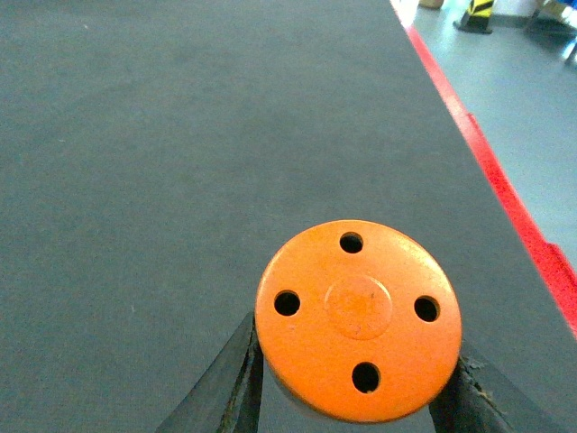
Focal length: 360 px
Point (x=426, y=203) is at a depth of 40.0cm.
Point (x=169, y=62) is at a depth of 59.9cm.
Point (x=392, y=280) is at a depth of 7.5cm.
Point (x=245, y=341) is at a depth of 7.3cm.
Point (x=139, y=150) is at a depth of 42.3cm.
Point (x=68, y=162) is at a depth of 39.7cm.
